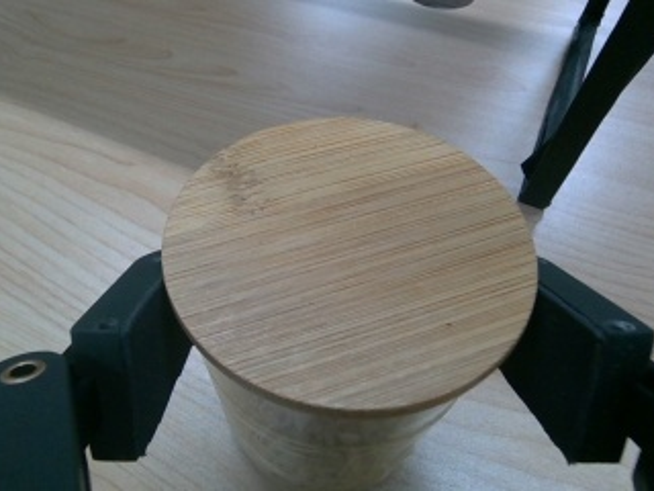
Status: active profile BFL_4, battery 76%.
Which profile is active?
BFL_4

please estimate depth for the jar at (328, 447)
7.6 cm

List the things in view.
A jar with a wooden lid, two black gripper fingers, a black frame-like object, part of a dark rounded object and a wood-grain surface.

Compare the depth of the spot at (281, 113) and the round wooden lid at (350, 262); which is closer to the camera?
the round wooden lid at (350, 262)

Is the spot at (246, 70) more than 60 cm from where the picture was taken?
no

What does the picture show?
A jar with a round wooden lid sits between two black gripper fingers on a light wood-grain surface.

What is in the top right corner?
Part of a black object with thin, leg-like bars.

